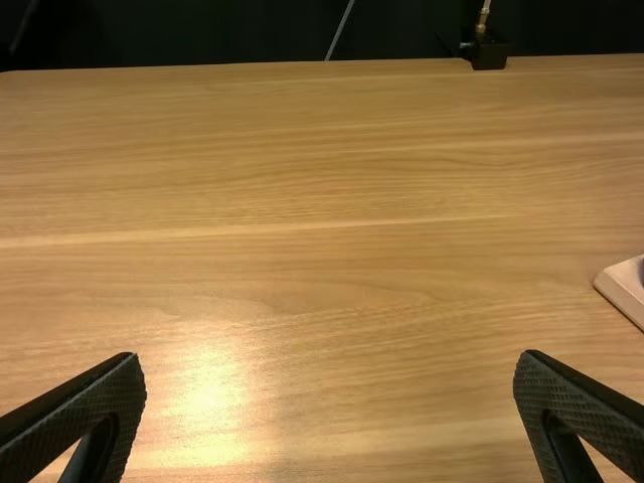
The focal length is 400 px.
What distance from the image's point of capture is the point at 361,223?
0.313m

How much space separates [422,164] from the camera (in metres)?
0.374

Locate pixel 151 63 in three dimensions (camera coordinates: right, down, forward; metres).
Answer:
(-0.259, -0.262, 0.581)

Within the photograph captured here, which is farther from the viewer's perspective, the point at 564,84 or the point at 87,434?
the point at 564,84

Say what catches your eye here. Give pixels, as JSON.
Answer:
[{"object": "pale cable", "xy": [338, 32]}]

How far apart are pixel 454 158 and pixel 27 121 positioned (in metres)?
0.464

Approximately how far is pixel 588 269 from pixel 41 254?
39.7cm

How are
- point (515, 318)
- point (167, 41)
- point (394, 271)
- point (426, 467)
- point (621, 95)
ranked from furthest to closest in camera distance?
1. point (167, 41)
2. point (621, 95)
3. point (394, 271)
4. point (515, 318)
5. point (426, 467)

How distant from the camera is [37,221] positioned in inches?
12.36

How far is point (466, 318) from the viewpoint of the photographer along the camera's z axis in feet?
0.814

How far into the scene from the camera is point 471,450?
7.54 inches

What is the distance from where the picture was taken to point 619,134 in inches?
16.41

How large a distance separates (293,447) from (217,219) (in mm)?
184

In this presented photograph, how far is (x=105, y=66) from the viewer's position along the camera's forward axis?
1.895 ft

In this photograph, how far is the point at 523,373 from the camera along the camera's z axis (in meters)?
0.078

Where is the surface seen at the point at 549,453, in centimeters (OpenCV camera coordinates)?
(4.0, 3.8, 6.9)

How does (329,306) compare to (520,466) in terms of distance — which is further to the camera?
(329,306)

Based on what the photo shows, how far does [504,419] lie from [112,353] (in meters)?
0.222
